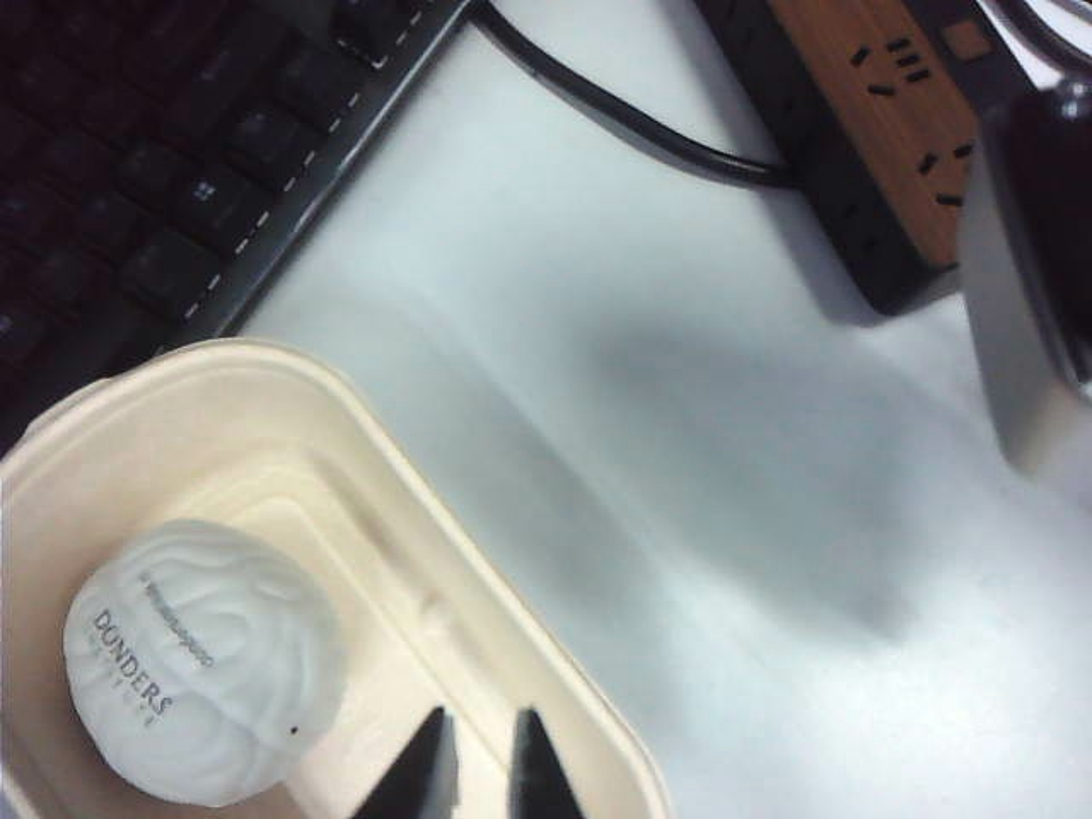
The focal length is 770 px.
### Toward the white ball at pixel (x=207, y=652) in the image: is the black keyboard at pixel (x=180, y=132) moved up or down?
Down

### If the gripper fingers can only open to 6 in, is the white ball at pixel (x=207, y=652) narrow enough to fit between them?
Yes

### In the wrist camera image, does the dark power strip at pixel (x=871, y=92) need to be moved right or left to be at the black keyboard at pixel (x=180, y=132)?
Left

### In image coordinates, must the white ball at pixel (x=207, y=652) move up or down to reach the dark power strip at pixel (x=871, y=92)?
Up

